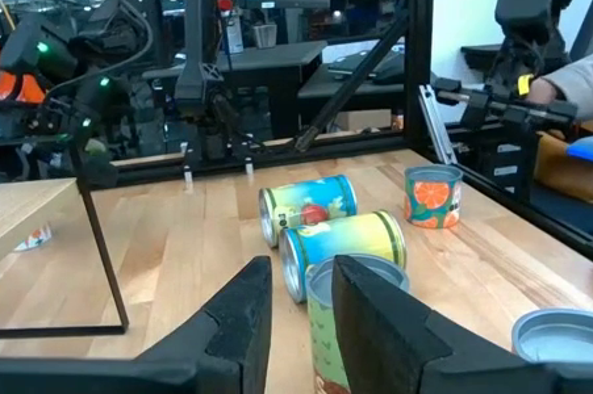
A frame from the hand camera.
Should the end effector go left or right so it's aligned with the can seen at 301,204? right
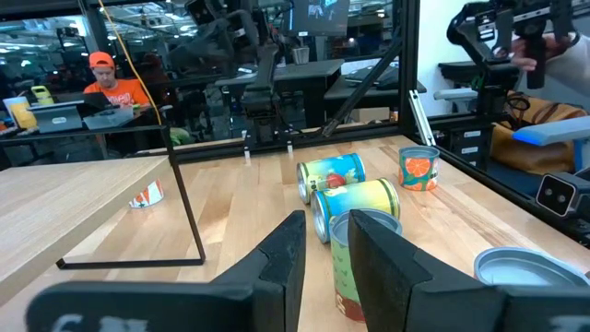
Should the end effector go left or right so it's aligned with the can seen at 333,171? right
